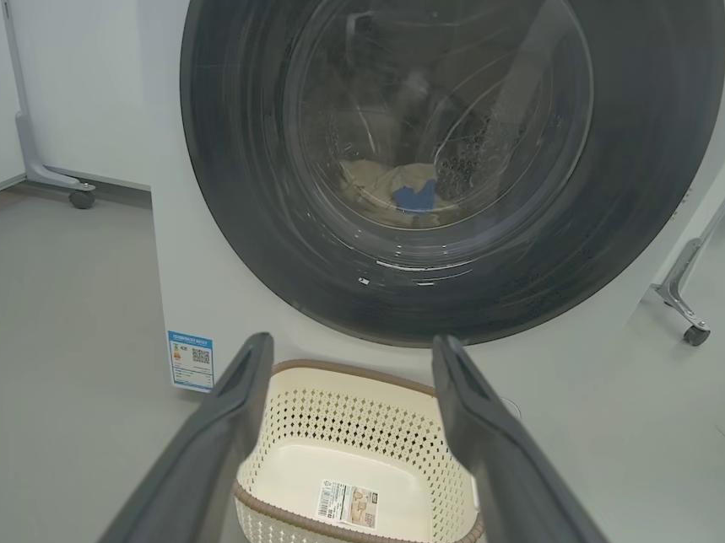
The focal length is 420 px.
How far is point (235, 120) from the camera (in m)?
0.401
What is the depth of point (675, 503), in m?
0.633
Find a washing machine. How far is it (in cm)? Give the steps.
Pixel: (327, 95)
Opposite edges: (153, 201), (680, 201)
Size in the image = 680 − 153 = 527 px
Real size ≈ 54.1 cm
Depth = focal length × real size ÷ size in the image = 420 × 54.1 ÷ 527 = 43.1 cm
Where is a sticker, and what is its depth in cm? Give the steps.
Pixel: (192, 348)
Opposite edges: (171, 361), (212, 360)
Size in the image = √((212 − 171)² + (361 − 360)²) = 41 px
Real size ≈ 6.4 cm
Depth = focal length × real size ÷ size in the image = 420 × 6.4 ÷ 41 = 65.6 cm
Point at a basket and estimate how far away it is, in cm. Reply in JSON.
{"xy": [357, 508], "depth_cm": 54.6}
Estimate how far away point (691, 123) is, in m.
0.327
